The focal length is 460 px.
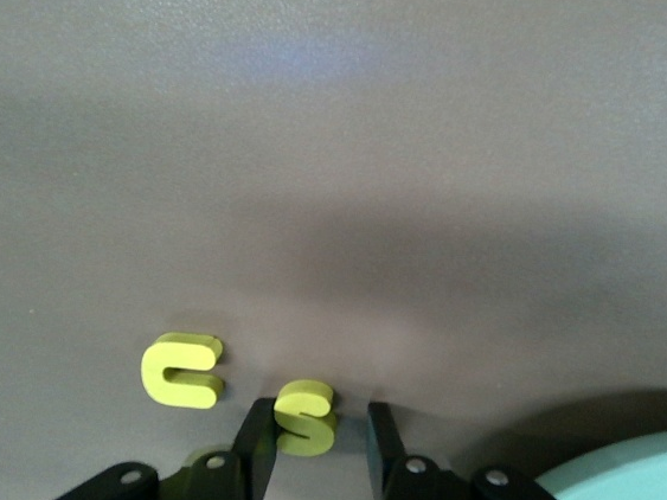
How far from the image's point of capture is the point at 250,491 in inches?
4.90

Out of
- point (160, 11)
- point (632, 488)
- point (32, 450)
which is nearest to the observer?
point (160, 11)

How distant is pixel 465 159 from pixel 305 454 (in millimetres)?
107

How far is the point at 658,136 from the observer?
123 mm

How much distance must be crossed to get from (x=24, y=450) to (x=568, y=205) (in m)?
0.203

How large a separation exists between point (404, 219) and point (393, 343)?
4.0 cm

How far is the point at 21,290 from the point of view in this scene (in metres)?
0.151

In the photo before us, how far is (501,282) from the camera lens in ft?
0.452

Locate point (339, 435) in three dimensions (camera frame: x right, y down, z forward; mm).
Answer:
(2, 64, 156)

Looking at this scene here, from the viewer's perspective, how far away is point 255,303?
146 mm

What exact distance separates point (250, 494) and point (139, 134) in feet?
0.349

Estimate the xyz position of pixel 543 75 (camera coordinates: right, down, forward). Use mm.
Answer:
(57, -47, 122)

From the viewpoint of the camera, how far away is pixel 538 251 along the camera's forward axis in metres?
0.134

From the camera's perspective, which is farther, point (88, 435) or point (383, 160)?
point (88, 435)

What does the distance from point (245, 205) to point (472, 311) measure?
3.01 inches

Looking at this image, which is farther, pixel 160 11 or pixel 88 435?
pixel 88 435

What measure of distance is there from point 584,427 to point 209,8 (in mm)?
172

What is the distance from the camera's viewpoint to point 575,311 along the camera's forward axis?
0.138 metres

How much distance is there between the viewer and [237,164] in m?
0.135

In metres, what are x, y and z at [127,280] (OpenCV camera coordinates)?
(-0.065, 0.010, 0.147)

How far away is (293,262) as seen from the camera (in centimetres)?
14.1

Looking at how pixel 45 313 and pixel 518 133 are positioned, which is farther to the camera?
pixel 45 313

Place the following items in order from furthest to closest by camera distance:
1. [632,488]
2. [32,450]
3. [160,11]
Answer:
[32,450] > [632,488] > [160,11]
